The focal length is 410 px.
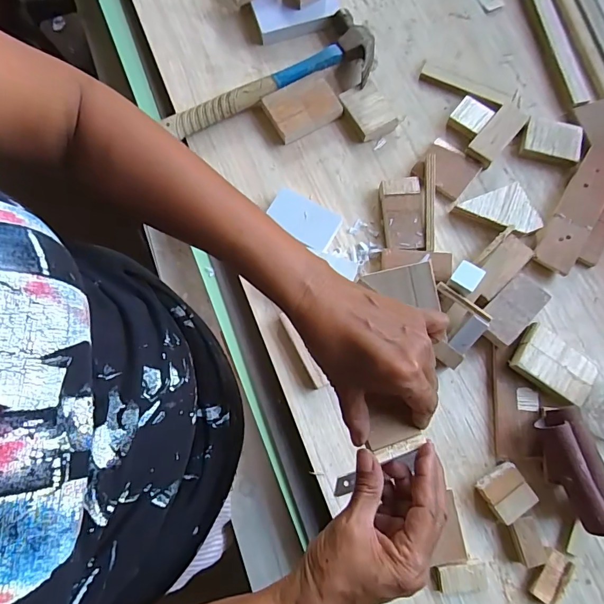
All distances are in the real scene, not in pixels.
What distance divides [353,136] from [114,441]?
16.95 inches

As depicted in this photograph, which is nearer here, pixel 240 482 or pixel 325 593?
pixel 325 593

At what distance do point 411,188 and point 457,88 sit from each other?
159mm

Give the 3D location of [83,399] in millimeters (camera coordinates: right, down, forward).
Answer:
(-98, 44, 186)

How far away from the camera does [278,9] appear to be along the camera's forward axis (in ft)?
1.75

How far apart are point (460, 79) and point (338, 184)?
8.43 inches

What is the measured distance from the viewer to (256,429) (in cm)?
47.9

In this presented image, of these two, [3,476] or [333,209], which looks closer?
[3,476]

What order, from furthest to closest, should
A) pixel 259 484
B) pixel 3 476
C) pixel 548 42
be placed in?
pixel 548 42 → pixel 259 484 → pixel 3 476

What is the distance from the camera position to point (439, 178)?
0.49 metres

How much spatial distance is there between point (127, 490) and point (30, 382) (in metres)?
0.11

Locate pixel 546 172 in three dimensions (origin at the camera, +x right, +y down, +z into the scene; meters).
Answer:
(0.290, -0.154, 0.488)

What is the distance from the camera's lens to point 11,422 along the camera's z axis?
0.494 ft

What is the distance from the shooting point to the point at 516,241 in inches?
17.80

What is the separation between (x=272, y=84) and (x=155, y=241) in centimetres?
24.8

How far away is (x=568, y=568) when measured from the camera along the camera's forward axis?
38.1 centimetres

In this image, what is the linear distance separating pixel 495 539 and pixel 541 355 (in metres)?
0.19

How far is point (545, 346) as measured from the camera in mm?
422

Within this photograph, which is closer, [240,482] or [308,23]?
[240,482]

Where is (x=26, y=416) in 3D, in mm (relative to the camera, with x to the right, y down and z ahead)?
(-103, 43, 154)

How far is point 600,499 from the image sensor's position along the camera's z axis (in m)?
0.37

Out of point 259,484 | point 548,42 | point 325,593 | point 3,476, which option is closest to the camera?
point 3,476

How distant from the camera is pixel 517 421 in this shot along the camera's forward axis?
0.42 m
